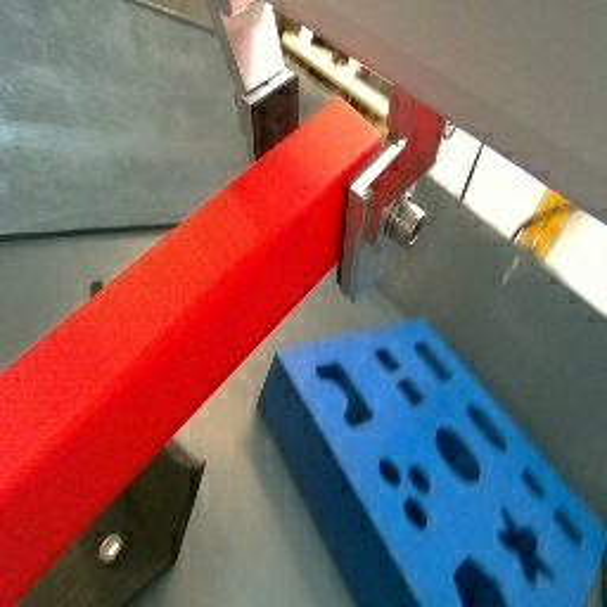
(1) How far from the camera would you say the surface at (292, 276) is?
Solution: 0.115 m
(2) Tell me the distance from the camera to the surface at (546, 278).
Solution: 0.456 m
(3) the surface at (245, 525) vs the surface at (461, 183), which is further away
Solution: The surface at (461, 183)
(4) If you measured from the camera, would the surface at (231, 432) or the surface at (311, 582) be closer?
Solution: The surface at (311, 582)
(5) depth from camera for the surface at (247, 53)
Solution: 0.126 m
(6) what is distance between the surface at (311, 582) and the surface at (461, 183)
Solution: 0.511 m
